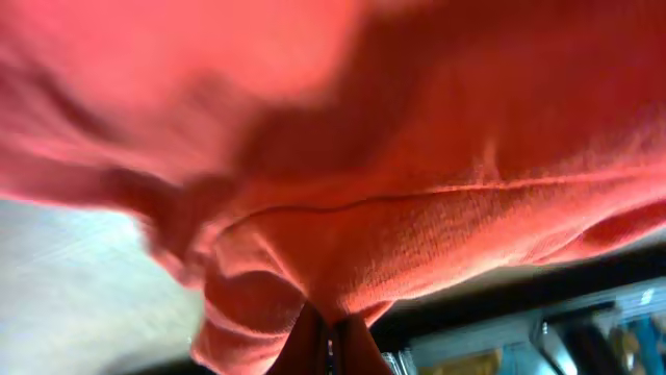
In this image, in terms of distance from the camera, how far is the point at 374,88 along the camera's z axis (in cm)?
9.6

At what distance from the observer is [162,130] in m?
0.099

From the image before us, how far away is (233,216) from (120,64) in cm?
5.8

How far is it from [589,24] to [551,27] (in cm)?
1.0

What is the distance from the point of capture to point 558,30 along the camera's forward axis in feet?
0.287

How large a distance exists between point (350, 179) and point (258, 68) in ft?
0.148

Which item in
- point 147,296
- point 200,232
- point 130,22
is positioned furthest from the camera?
point 147,296

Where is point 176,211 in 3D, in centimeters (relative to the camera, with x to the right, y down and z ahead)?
(-5.6, 0.8, 11.9)

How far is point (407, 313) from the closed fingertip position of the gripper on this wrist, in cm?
14.4

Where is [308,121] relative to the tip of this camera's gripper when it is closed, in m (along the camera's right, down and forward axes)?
(-0.007, -0.054, 0.007)

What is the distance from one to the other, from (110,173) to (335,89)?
0.076 metres

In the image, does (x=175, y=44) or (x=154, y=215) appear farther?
(x=154, y=215)

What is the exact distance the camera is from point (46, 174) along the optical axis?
10.2cm

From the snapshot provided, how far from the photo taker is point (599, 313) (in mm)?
205

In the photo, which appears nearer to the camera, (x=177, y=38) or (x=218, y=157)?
(x=177, y=38)

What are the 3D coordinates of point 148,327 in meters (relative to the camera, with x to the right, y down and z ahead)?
(-0.109, 0.082, 0.197)

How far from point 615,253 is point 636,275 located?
0.015 meters

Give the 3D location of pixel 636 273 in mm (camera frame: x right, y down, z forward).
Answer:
(177, 50, 196)

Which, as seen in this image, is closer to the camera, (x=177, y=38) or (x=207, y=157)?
(x=177, y=38)

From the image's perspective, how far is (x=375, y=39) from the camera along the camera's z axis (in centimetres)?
8.6

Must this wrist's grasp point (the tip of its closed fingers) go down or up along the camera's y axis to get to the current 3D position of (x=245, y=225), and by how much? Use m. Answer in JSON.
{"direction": "up", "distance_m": 0.020}

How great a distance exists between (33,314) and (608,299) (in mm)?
320

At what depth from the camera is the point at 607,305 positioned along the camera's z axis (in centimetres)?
20.3

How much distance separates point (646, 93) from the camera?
0.331 ft

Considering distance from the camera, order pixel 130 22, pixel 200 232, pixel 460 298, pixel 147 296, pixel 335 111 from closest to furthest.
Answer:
pixel 130 22 < pixel 335 111 < pixel 200 232 < pixel 147 296 < pixel 460 298

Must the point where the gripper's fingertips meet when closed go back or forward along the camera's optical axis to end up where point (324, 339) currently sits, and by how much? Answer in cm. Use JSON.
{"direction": "back", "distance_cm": 2.6}

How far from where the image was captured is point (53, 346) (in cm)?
20.2
